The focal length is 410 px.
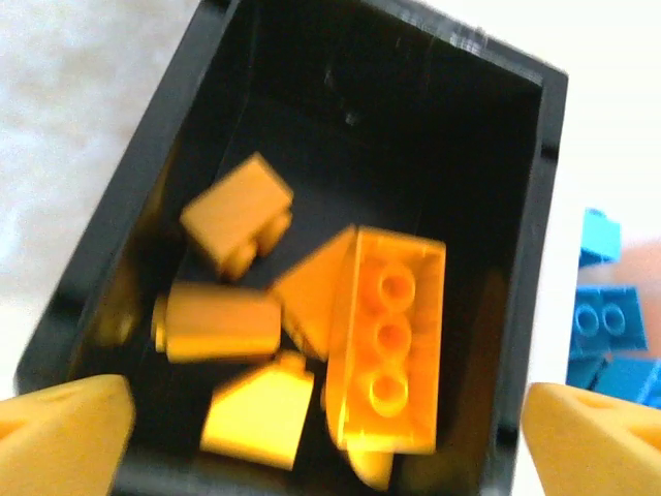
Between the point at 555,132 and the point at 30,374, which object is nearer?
the point at 30,374

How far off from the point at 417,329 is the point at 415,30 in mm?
98

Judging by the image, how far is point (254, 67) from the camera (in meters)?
0.171

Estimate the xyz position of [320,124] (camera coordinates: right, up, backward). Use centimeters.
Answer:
(-0.1, 6.1, -19.5)

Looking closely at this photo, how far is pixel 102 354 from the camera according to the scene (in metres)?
0.106

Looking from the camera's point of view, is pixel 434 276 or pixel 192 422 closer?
pixel 434 276

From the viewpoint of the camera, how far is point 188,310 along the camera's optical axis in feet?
0.434

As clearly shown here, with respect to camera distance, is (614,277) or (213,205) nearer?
(213,205)

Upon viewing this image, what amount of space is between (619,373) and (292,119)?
0.181 meters

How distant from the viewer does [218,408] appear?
0.131m

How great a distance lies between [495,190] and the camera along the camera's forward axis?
142 mm

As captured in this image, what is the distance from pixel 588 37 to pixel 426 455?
0.920 ft

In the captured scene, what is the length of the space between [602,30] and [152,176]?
31.0cm

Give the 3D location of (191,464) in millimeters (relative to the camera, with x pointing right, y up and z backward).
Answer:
(-39, -63, -120)

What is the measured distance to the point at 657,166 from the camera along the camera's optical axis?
254 millimetres

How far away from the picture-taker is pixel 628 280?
20.9cm

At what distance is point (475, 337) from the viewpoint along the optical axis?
12.7 centimetres

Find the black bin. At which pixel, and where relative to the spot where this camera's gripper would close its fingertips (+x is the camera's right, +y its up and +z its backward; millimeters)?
(537, 207), offset (66, 48, -32)
